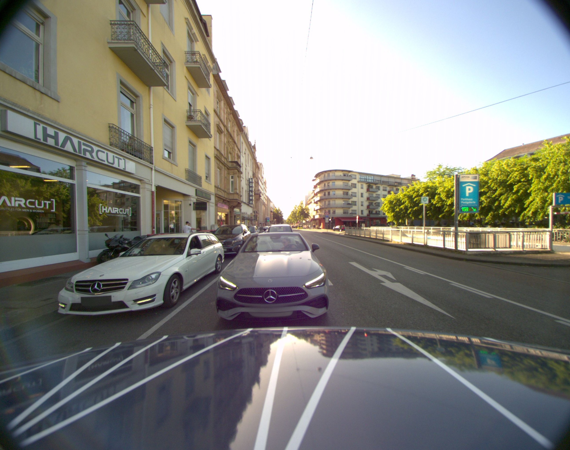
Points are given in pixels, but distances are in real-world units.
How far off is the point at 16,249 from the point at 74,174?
8.87ft

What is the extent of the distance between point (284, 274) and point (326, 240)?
1731cm

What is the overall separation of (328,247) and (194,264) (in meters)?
10.8

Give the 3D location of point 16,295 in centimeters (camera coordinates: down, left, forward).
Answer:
(160, 634, 470)

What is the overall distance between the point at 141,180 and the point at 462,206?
15.9 m

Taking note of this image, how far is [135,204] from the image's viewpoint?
9516 mm

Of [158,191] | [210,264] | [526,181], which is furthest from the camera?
[526,181]

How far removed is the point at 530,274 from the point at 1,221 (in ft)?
66.4

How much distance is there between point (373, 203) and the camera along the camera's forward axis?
67.3 m

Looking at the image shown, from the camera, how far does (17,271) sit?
5.20m

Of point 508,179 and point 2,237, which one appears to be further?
point 508,179

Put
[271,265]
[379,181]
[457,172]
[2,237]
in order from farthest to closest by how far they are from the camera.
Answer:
[379,181] > [457,172] > [2,237] > [271,265]

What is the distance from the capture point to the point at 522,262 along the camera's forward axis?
8.17 metres

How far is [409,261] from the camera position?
355 inches

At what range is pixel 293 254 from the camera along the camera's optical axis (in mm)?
5186

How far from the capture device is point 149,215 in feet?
32.6

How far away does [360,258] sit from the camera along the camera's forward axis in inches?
383

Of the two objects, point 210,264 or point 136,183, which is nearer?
point 210,264

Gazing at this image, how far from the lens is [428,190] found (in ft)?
90.1

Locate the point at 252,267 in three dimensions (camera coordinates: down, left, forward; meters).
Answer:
(0.72, 0.61, 3.61)

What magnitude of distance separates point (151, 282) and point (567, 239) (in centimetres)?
2399

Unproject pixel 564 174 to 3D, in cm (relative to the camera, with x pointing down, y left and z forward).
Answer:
(-360, -1893, 1360)

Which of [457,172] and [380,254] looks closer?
[380,254]
